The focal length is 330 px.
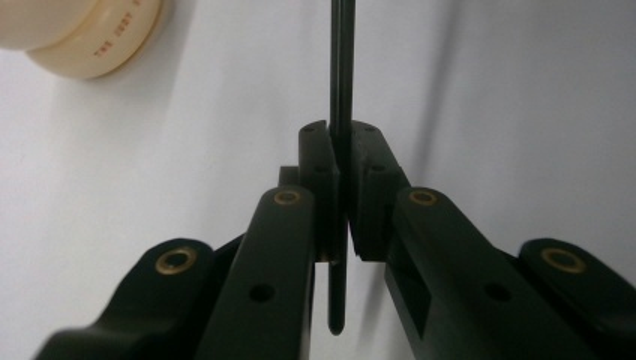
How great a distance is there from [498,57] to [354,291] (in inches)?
4.40

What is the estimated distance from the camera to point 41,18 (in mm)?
156

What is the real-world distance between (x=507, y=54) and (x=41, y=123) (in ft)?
0.94

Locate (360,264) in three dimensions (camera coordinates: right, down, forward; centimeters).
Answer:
(1.8, 3.5, 13.4)

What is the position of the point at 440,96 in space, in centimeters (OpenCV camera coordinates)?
(5.1, -3.5, 13.6)

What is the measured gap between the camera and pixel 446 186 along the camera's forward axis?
129 mm

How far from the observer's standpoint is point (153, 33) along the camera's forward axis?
20.2 centimetres

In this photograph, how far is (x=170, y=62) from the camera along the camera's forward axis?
0.19 m

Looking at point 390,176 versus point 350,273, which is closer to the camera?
point 390,176

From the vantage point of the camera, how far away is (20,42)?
163mm

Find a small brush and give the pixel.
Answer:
(341,90)

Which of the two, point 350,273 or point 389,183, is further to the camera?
point 350,273

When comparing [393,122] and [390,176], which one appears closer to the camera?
[390,176]

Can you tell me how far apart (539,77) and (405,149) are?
0.186 feet

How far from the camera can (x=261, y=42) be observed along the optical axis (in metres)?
0.17

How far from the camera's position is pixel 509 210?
12.0cm

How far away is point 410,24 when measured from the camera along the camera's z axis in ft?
0.48

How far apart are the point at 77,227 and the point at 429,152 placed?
8.05 inches
